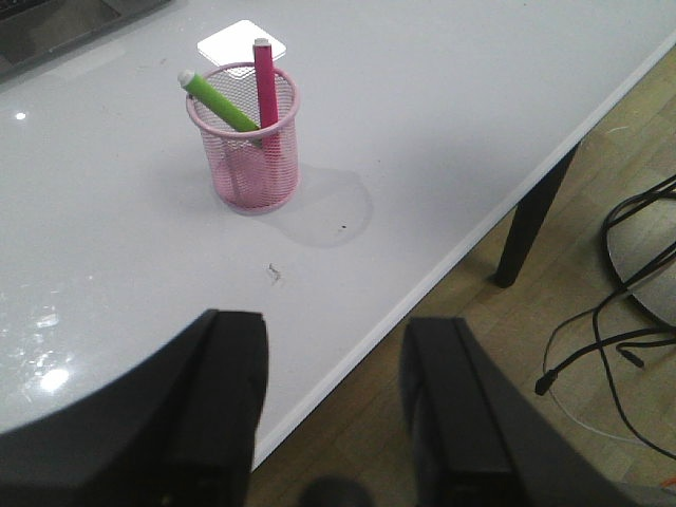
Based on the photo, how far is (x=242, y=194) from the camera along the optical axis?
1.491ft

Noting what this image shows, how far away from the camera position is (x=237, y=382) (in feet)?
0.298

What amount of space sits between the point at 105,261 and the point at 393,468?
82.4 centimetres

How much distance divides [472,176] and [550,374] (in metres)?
0.855

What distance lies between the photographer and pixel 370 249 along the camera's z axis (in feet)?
1.479

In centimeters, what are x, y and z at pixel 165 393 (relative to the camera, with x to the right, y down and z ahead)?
(-2.7, 2.5, 8.1)

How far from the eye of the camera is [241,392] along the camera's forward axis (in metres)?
0.089

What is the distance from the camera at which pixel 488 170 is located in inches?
19.98

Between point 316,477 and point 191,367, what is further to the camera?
point 316,477

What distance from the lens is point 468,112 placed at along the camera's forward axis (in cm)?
55.3

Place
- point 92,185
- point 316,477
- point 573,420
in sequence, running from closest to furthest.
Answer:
point 92,185 → point 316,477 → point 573,420

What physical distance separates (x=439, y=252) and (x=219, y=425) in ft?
1.261

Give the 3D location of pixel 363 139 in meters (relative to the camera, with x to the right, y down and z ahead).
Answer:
(0.025, -0.092, 0.527)

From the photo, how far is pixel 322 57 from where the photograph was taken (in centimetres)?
60.0

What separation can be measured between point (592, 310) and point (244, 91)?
115.9 centimetres

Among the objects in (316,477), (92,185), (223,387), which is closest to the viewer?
(223,387)

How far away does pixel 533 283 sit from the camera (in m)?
1.345

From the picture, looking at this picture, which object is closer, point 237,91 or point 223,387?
point 223,387

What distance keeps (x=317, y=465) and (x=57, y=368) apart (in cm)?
78.2

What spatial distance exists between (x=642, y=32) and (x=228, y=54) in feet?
1.658

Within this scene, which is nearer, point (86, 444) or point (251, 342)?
point (86, 444)

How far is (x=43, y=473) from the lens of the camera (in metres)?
0.061

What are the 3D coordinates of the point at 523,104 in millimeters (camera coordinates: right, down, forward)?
(200, -136, 564)
